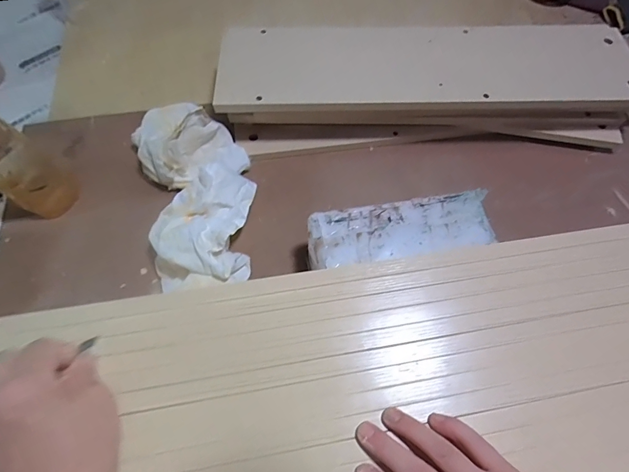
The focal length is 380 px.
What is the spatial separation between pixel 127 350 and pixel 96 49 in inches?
25.72

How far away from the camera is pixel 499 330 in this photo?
0.31 metres

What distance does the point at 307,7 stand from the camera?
875 millimetres

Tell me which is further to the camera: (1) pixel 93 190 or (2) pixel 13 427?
(1) pixel 93 190

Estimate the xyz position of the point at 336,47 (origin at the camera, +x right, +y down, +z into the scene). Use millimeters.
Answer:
(34, -277, 555)

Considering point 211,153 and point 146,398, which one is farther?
point 211,153

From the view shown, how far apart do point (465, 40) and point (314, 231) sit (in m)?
0.43

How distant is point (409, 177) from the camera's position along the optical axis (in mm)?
590

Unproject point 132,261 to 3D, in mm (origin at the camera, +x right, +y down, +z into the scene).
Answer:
(-247, 36, 541)

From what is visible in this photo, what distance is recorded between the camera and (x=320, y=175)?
0.59m

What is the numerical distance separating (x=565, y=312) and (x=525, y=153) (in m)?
0.34

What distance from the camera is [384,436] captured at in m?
0.27

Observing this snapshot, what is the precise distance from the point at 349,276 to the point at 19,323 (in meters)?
0.28

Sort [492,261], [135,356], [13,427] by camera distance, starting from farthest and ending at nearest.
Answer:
[492,261], [135,356], [13,427]

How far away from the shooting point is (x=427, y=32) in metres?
0.56

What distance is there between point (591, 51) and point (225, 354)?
0.73 meters

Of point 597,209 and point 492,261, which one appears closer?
point 492,261

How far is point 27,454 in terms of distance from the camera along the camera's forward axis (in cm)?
22.8

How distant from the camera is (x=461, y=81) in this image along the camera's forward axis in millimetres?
641

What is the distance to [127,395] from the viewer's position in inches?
11.51

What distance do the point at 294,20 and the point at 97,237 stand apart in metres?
0.62

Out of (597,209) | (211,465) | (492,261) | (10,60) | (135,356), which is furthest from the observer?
(10,60)

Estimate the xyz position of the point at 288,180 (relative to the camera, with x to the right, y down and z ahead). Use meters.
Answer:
(-0.037, -0.087, 0.592)
